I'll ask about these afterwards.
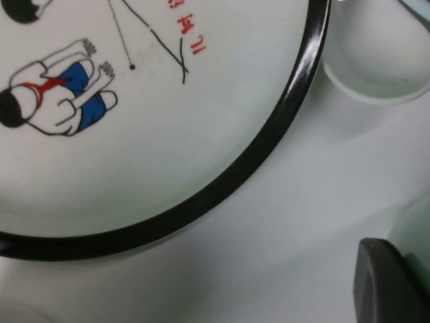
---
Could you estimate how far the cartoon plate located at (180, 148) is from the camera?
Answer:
15.2 centimeters
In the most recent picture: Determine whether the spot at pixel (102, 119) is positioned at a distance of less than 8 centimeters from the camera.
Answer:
No
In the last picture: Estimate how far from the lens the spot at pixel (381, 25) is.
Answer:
14.4 centimeters
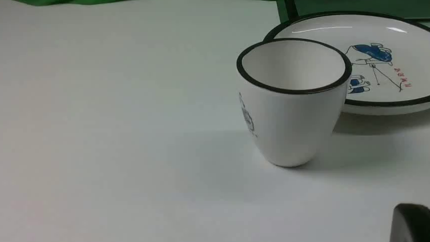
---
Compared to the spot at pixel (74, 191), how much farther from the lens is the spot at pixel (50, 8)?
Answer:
26.3 centimeters
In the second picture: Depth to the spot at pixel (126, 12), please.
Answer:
56.9 centimeters
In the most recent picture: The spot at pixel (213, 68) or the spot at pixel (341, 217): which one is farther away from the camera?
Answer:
The spot at pixel (213, 68)
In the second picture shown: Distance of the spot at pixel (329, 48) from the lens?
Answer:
31.2 centimeters
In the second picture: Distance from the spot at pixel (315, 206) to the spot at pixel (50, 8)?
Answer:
44.0 centimeters
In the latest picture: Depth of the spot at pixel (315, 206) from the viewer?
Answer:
29.6 centimeters
